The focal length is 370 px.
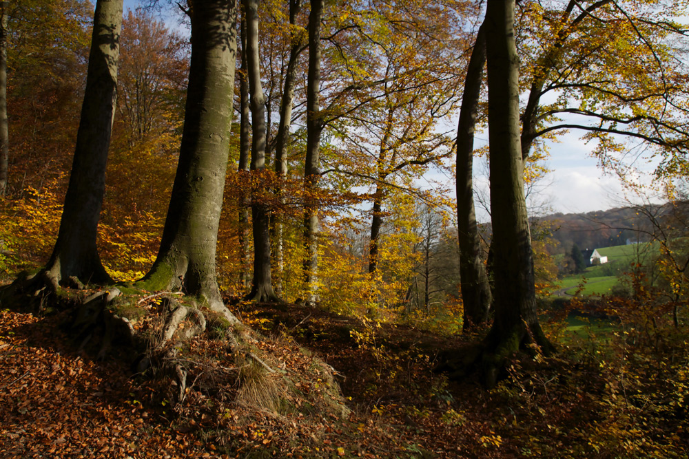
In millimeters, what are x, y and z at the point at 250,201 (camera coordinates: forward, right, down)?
(8984, -2299, -691)

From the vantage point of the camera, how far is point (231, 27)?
16.3 ft

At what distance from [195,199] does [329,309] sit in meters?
6.96

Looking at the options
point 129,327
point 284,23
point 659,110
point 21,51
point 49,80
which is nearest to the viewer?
point 129,327

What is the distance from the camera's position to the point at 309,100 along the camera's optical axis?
10.9 m

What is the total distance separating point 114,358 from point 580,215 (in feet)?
51.8

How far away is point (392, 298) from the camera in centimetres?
1485

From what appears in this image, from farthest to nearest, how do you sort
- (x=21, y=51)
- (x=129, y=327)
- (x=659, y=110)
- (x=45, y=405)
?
(x=21, y=51) → (x=659, y=110) → (x=129, y=327) → (x=45, y=405)

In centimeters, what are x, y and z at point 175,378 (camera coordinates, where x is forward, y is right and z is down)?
(324, -149, 132)

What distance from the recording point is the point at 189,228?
14.9 ft

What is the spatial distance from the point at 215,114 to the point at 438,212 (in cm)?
665

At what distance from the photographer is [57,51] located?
15.5 metres

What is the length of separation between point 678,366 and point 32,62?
20568 mm

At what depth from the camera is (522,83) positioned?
32.3ft

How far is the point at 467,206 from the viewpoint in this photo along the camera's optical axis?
320 inches

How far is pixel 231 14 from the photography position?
5.02 metres

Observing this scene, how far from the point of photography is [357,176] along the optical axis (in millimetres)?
11258

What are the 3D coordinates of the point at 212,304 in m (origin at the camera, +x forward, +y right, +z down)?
(4.52, -1.62, 0.92)

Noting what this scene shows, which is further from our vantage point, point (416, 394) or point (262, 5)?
point (262, 5)

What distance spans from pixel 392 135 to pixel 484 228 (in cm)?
435

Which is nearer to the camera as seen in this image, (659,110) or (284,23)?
(659,110)

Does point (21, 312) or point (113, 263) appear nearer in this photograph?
point (21, 312)

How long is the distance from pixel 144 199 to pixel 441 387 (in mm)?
13040
